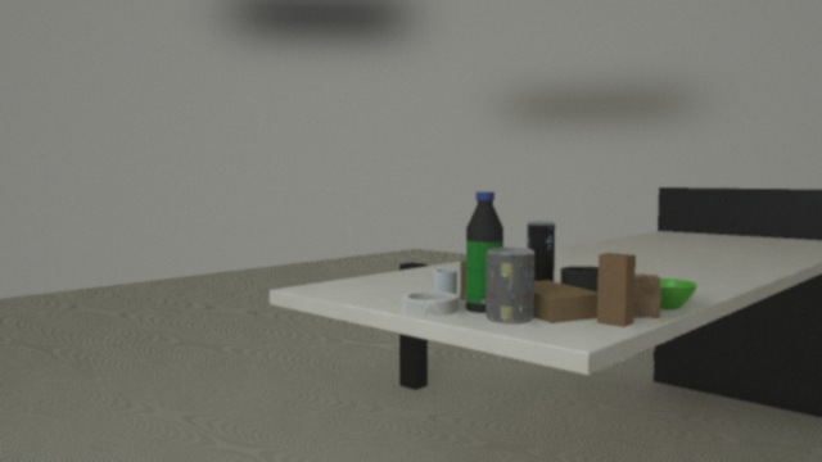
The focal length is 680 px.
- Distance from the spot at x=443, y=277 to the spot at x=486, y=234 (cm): 14
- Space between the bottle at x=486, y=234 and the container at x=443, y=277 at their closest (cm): 5
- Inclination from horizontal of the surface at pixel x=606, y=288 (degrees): 90
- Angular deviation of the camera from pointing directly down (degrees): 85
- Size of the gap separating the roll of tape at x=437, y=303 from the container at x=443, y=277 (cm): 3
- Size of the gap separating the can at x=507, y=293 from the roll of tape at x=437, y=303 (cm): 6
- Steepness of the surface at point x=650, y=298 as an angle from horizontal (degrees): 90
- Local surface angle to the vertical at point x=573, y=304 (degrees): 0
